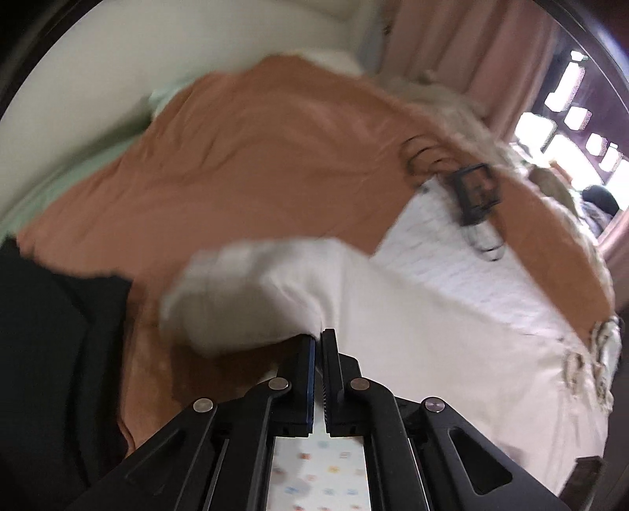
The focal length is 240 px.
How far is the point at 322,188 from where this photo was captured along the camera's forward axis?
371 mm

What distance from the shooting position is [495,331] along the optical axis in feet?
1.07

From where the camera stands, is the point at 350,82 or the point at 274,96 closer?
the point at 274,96

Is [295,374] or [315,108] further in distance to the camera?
[315,108]

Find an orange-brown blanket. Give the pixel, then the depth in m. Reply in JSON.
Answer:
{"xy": [275, 165], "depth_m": 0.356}

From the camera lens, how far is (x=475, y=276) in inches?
15.39

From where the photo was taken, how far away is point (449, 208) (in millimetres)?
441

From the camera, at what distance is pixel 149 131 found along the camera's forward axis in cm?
34.2

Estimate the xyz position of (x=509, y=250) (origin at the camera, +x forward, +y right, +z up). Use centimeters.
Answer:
(46.2, 48.4, 5.7)

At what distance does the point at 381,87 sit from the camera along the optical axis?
0.81m

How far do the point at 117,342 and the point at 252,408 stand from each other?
18.4 centimetres

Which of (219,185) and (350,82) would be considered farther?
(350,82)

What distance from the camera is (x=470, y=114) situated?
65.6 centimetres

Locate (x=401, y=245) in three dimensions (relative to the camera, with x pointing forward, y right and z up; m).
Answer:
(0.374, 0.138, 0.044)

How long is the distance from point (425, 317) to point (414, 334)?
37mm

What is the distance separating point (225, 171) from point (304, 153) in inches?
5.17

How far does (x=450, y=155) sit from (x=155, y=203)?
1.955ft

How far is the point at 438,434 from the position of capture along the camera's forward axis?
49mm
